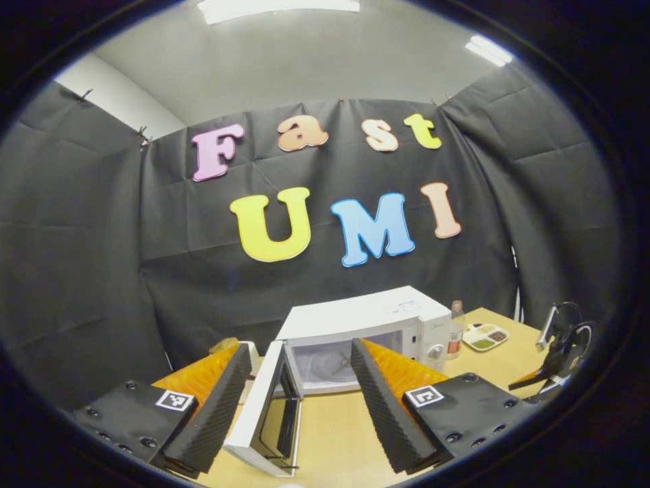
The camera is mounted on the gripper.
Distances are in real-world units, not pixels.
Going straight from point (448, 221) to point (135, 198) covers 1.539 m.
The depth of point (448, 221) is 0.974 m.
The scene depth at point (309, 96) is 2.084 m.
Comparing how far point (416, 388) and point (221, 219) are from the camera, the nearer is point (416, 388).
The distance from point (383, 265) to point (221, 219) is 0.741 m.
Going straight from point (309, 96) to point (265, 112) covers 1.622 m.
